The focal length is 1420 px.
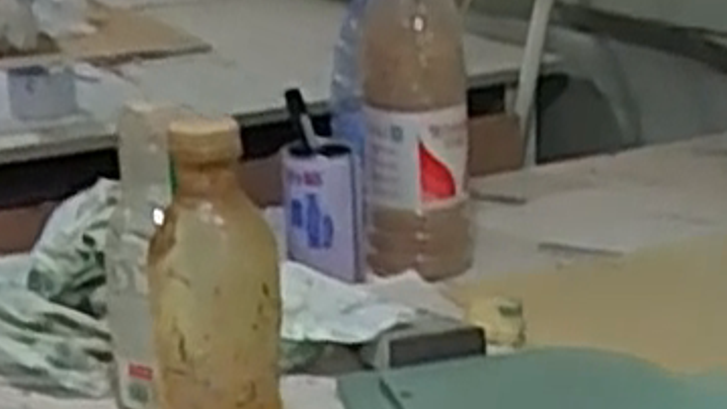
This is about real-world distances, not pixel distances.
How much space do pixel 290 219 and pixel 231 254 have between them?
41.2 centimetres

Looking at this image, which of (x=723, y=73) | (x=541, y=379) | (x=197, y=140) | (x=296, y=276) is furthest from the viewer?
(x=723, y=73)

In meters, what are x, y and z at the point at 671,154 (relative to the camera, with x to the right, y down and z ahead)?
(0.339, -0.055, 1.562)

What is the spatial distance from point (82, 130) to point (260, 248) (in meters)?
0.949

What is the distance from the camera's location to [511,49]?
2.118m

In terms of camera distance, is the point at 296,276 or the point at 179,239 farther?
the point at 296,276

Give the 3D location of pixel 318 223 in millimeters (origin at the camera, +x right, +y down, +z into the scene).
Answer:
(-38, 16, 1215)

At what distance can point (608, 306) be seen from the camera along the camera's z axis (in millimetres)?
1240

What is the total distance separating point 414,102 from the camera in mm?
1177

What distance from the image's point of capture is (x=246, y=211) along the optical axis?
2.741 ft

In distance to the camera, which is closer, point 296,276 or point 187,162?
point 187,162

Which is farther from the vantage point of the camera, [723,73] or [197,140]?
[723,73]

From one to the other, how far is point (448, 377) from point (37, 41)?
1.596 meters

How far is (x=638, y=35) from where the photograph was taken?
6.007ft

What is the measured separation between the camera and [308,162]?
3.904 feet

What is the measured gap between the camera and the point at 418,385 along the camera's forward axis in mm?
906

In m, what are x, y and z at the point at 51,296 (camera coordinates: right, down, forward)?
(-0.218, 0.065, 1.005)

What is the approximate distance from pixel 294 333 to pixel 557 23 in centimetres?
113.7

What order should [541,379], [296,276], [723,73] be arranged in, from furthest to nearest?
[723,73] → [296,276] → [541,379]

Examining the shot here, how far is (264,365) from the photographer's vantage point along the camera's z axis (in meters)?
0.800

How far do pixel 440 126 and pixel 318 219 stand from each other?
13.1 centimetres

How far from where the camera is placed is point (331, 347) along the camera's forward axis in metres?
0.954

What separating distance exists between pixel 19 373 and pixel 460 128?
42.6 cm
